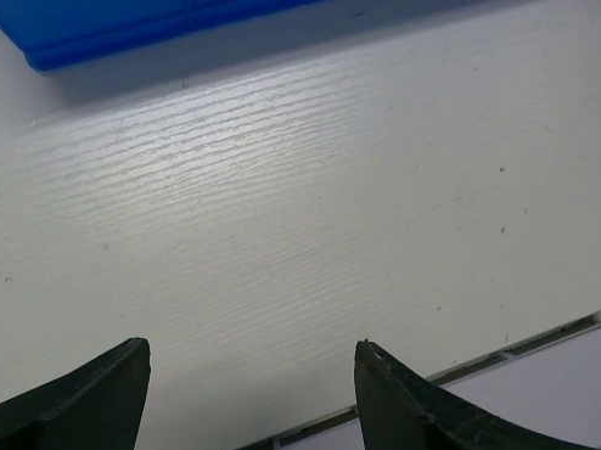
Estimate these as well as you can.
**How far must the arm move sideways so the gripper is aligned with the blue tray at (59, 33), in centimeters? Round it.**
About 9 cm to the left, I think.

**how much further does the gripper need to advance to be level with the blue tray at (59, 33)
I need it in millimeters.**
Around 152 mm forward.

